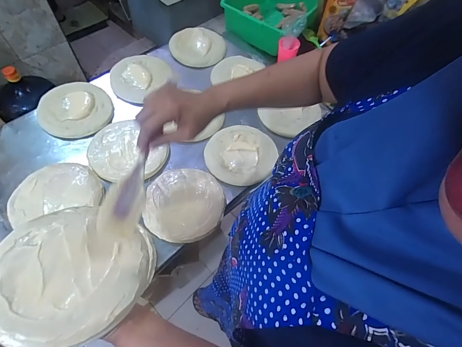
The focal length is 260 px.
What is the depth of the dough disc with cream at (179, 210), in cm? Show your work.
Edge pixels: (144, 205), (225, 205)
Actual size: about 20.4 cm
Size in pixels = 225 - 144 = 81 px
Depth = focal length * actual size / size in pixels = 260 * 20.4 / 81 = 65.5 cm
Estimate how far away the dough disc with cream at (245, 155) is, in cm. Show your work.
Edge pixels: (203, 155), (278, 155)
Actual size: about 21.6 cm
Size in pixels = 278 - 203 = 75 px
Depth = focal length * actual size / size in pixels = 260 * 21.6 / 75 = 74.9 cm
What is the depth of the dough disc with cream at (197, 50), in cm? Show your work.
Edge pixels: (168, 47), (226, 47)
Actual size: about 21.2 cm
Size in pixels = 226 - 168 = 58 px
Depth = focal length * actual size / size in pixels = 260 * 21.2 / 58 = 95.0 cm
